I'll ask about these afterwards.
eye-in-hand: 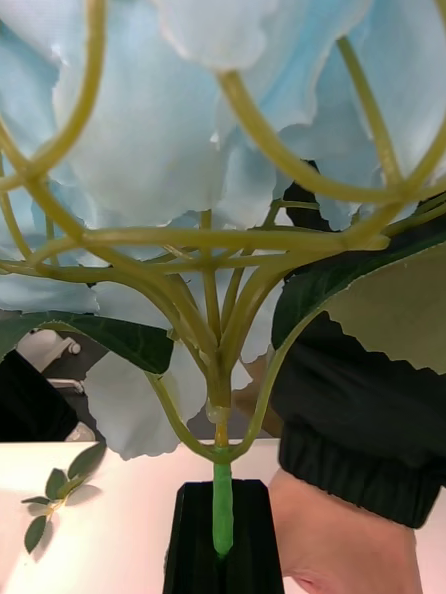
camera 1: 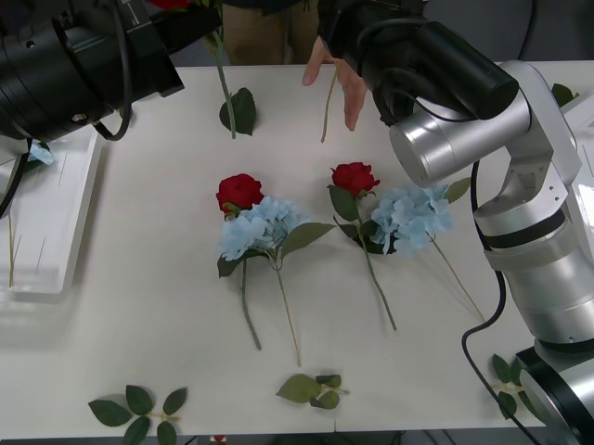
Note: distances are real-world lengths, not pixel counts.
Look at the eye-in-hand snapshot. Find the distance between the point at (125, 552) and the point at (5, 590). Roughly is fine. 0.17 metres.
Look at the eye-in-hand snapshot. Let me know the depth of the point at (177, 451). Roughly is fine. 0.50 metres.
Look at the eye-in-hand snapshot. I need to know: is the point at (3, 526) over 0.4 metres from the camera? Yes.
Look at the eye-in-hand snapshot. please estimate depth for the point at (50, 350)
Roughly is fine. 2.13 metres.
